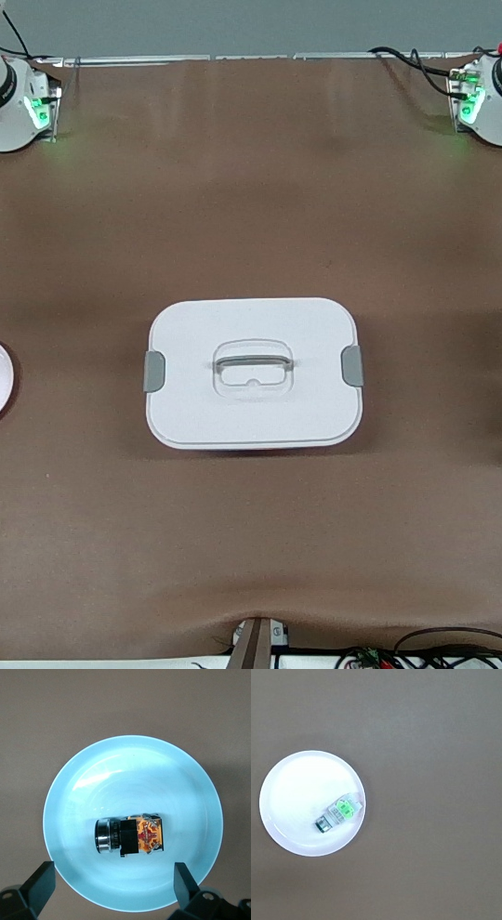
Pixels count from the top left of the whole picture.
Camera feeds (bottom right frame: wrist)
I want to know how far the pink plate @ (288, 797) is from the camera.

60.7 cm

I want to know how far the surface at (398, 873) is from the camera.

65.2 cm

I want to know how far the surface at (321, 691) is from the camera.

61.2 cm

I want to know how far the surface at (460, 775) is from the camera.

65.3 cm

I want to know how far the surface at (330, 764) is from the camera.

61.3 cm

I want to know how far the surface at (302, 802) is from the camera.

61.2 cm

